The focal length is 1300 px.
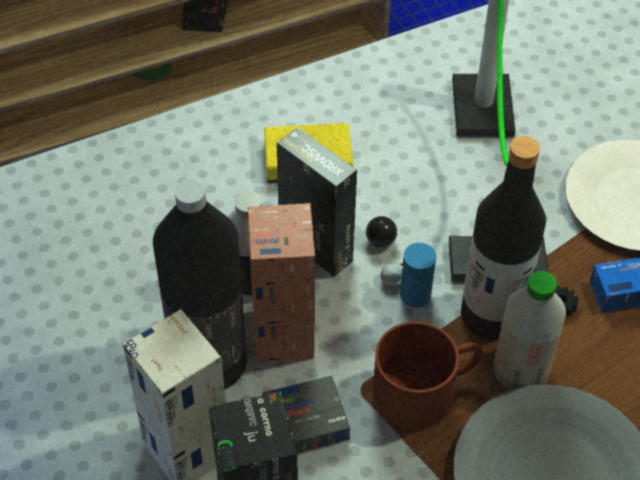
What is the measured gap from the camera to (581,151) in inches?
67.79

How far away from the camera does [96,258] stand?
1.61 m

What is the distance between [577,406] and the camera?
1.47 meters

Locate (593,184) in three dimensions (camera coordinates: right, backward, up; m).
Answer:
(0.352, -1.677, 0.071)

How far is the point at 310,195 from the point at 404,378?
0.780 ft

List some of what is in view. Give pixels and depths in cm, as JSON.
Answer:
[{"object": "box", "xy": [176, 394], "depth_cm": 127.2}]

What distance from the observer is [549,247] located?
5.330 ft

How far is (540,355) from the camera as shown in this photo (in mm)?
1434

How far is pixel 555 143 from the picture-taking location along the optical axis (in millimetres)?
1730

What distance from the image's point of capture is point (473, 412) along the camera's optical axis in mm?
1479

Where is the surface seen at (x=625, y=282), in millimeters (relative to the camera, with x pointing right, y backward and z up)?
(363, -1548, -51)

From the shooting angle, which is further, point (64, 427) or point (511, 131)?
point (511, 131)

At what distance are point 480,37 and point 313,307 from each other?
1.962 feet

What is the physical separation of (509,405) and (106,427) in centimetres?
45.5

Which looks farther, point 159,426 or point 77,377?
point 77,377

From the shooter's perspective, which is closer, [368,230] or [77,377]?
[77,377]

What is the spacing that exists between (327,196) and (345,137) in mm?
225

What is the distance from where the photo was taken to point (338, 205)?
58.57 inches
